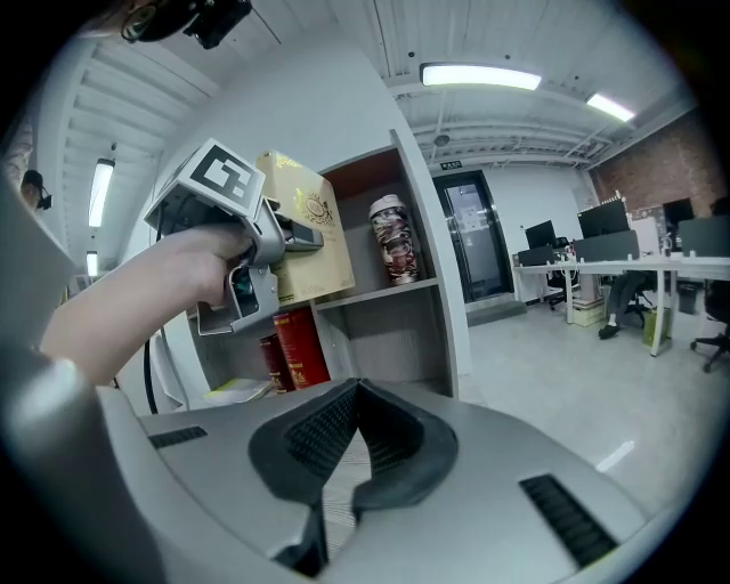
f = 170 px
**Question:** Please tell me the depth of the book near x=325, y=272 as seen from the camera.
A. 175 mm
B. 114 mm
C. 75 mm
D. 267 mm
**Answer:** D

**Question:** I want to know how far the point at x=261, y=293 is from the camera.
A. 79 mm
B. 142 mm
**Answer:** B

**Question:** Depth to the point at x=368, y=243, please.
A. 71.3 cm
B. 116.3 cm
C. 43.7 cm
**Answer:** C

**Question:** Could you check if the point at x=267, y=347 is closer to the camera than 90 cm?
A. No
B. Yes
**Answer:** B

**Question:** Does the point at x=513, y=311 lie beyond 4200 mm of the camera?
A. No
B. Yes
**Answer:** A

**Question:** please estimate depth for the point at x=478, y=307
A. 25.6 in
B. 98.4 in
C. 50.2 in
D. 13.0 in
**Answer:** B

